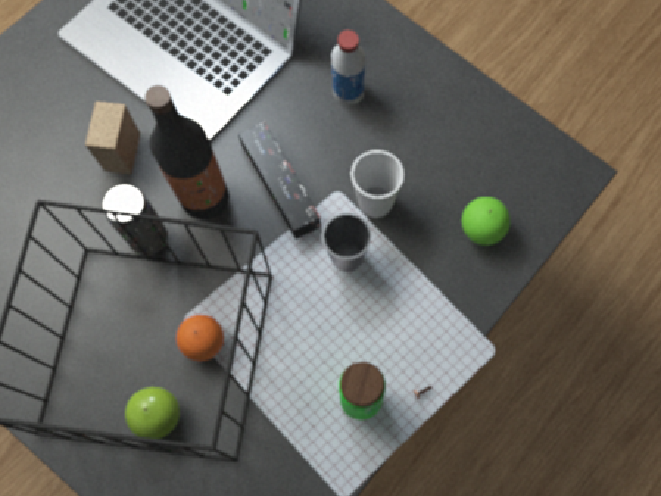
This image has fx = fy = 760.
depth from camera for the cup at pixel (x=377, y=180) 3.9 feet.
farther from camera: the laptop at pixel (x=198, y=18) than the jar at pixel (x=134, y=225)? Yes.
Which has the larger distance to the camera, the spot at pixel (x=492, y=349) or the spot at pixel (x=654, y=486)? The spot at pixel (x=654, y=486).
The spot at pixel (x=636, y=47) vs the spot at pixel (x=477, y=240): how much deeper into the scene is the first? 3.2 feet.
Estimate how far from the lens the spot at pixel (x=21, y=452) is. 5.8 feet.
